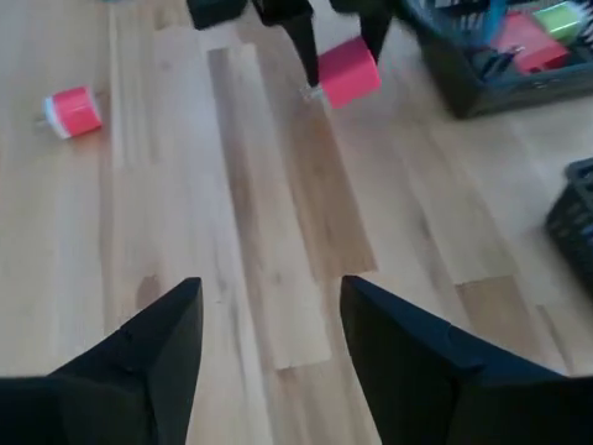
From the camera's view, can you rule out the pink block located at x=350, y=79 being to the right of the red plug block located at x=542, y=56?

yes

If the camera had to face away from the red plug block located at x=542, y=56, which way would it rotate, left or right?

left

